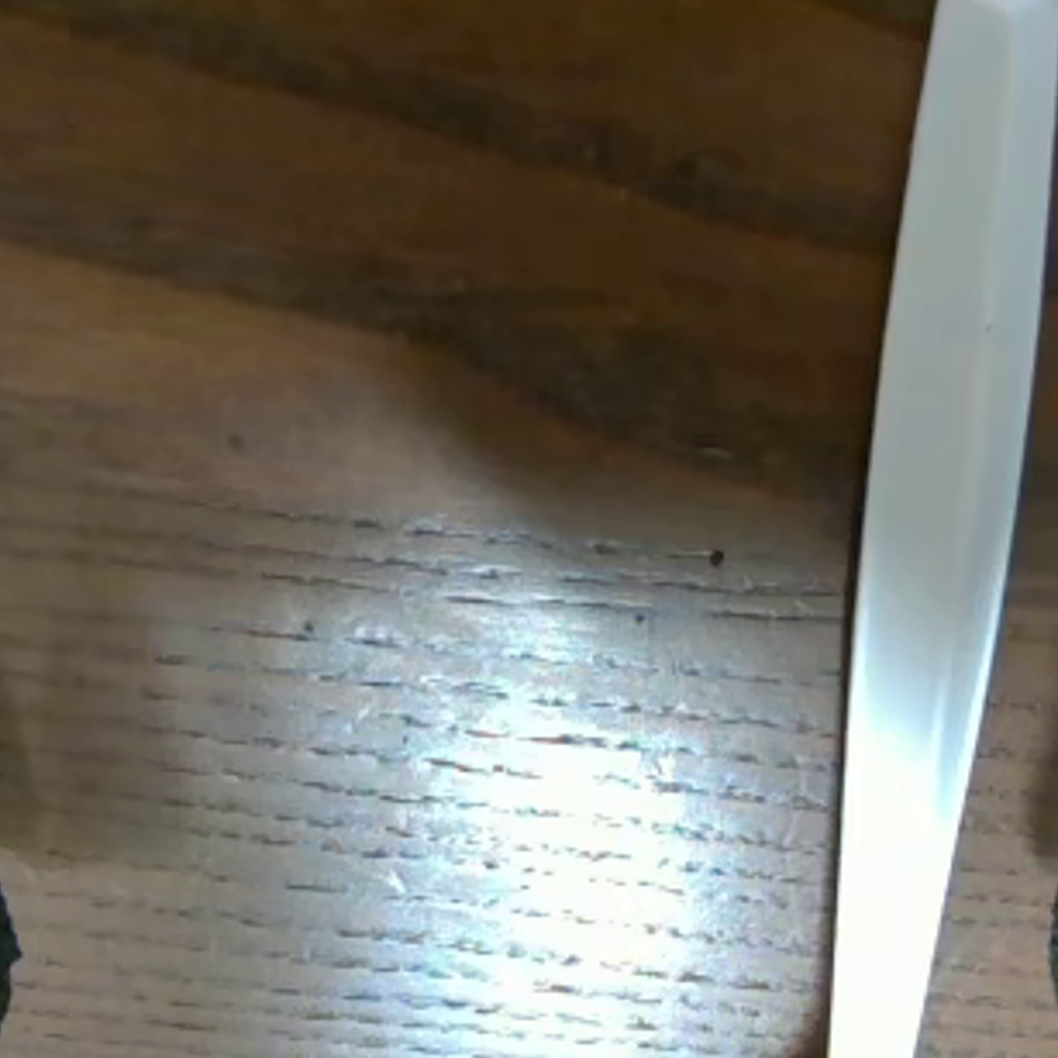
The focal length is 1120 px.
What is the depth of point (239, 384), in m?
0.086
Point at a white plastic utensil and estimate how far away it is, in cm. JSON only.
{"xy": [980, 160], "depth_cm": 7.8}
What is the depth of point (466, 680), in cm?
9.6
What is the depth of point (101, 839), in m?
0.103
